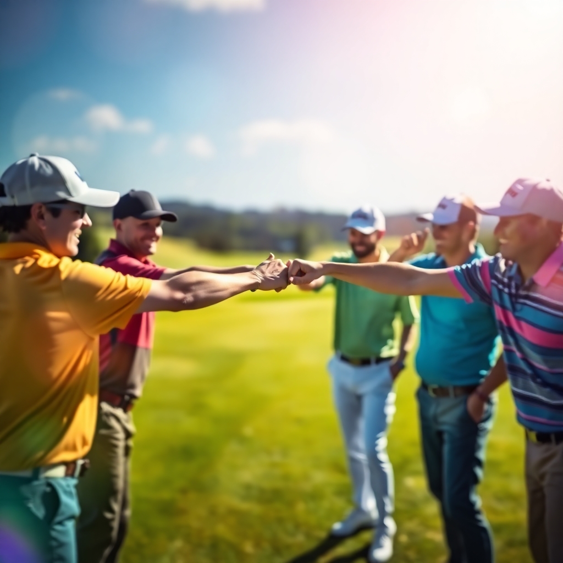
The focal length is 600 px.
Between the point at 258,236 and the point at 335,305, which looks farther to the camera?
the point at 258,236

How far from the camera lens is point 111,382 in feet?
8.63

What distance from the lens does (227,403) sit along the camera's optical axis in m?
5.91

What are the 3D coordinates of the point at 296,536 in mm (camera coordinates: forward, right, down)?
(3393, 86, 1451)

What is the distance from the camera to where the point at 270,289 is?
2402mm

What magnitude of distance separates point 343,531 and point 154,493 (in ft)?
4.37

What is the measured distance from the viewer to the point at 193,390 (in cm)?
641

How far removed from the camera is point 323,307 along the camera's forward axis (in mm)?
9648

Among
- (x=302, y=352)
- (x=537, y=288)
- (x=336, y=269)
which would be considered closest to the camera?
(x=537, y=288)

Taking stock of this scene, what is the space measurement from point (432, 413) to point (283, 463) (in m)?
1.96

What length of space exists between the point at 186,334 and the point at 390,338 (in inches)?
229

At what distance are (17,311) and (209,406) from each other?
425 cm

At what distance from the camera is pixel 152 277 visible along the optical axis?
8.18 ft

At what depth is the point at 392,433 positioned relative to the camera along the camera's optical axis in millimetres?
5055

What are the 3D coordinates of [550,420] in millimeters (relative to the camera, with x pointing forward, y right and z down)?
(2129, 960, 496)

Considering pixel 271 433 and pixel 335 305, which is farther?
pixel 271 433

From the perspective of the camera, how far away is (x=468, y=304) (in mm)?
2727

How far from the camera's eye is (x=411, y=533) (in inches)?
134

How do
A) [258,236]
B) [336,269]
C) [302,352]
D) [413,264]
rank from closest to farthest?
[336,269] < [413,264] < [302,352] < [258,236]

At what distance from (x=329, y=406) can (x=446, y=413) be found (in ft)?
10.3

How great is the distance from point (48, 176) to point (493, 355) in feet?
6.88

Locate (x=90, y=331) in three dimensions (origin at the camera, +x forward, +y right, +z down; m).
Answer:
(1.83, -0.58, 0.15)
